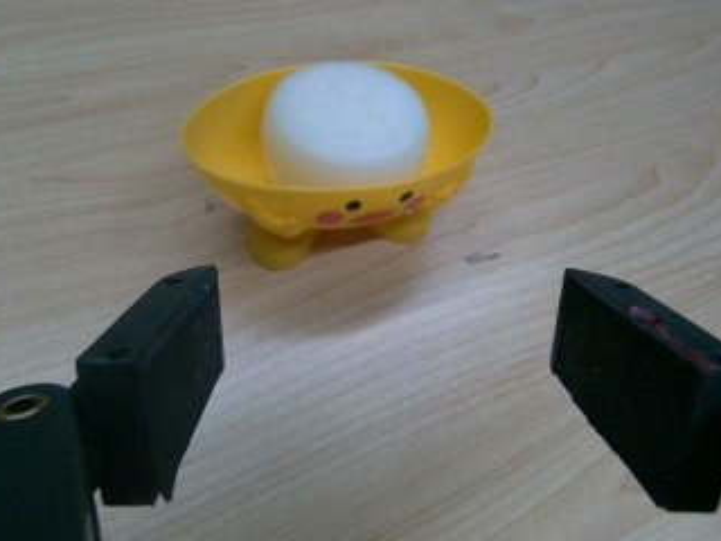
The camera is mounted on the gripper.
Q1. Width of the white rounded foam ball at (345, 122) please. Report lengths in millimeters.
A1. 64 millimeters

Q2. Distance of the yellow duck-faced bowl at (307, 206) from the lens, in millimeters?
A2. 173 millimeters

